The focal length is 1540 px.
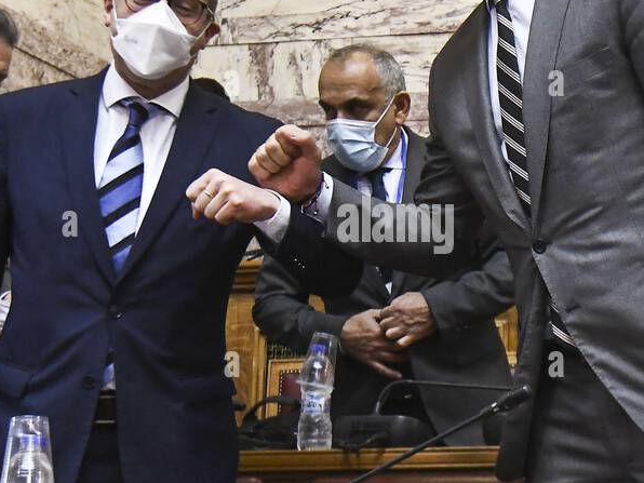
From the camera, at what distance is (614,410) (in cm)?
202

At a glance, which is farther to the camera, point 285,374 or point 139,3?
point 285,374

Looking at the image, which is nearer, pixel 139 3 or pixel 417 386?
pixel 139 3

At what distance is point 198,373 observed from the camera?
2.28 m

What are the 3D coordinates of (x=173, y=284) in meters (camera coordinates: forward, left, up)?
(2.27, 0.22, -0.06)

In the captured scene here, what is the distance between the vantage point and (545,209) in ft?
6.92

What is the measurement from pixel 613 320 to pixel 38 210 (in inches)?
33.8

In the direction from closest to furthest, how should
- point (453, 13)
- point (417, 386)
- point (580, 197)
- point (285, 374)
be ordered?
point (580, 197) < point (417, 386) < point (285, 374) < point (453, 13)

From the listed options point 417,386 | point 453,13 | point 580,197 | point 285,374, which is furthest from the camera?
point 453,13

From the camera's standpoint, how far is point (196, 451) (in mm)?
2222

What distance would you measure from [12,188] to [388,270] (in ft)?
3.93

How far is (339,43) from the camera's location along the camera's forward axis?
21.1 feet

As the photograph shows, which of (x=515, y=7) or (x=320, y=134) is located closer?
(x=515, y=7)

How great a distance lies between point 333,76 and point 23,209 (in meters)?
1.26

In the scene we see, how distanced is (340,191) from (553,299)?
15.8 inches

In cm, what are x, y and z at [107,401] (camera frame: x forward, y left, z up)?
(222, 31, -23)

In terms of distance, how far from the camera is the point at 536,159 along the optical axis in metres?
2.10

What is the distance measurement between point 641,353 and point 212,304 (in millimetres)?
662

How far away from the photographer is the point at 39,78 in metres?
5.66

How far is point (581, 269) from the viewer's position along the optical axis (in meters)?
2.05

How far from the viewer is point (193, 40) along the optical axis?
2.36m

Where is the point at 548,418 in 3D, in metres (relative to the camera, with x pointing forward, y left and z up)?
(2.08, -0.31, -0.24)

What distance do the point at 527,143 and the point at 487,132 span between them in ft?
0.27
